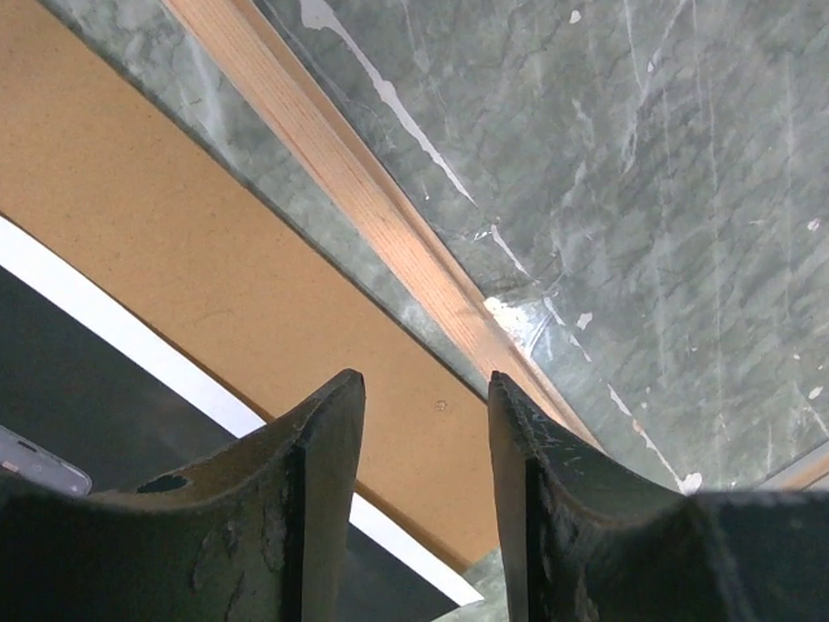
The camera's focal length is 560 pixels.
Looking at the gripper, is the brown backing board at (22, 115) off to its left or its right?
From the hand's current position, the brown backing board at (22, 115) is to the left.
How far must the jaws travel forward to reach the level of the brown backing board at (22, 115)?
Projected onto the approach axis, the distance from the fingertips to the brown backing board at (22, 115) comes to 8.5cm.
